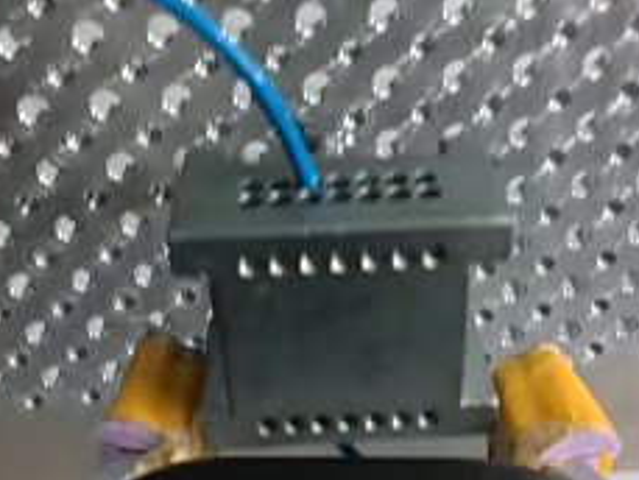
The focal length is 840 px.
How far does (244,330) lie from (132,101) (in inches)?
5.59

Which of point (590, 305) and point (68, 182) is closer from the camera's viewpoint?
point (68, 182)

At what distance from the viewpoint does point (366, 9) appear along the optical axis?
8.74 inches

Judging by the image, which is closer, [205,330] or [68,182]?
[68,182]

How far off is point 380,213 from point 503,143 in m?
0.155

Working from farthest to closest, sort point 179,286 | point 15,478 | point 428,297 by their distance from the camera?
point 15,478
point 179,286
point 428,297

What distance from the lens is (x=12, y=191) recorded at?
0.249 m

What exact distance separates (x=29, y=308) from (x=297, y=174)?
19.2 centimetres

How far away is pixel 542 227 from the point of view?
262mm

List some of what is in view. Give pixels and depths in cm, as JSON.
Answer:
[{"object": "grey holder", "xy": [339, 305], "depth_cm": 10.5}]

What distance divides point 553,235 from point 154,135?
0.126 meters

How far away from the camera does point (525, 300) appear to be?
277mm

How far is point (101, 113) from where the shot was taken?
0.773 ft

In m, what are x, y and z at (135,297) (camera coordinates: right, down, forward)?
(-0.059, 0.018, 0.271)

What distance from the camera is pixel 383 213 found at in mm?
99

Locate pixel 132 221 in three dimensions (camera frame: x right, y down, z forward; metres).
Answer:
(-0.056, -0.005, 0.254)

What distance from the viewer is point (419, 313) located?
10.6cm

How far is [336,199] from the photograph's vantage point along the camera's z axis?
0.102 m
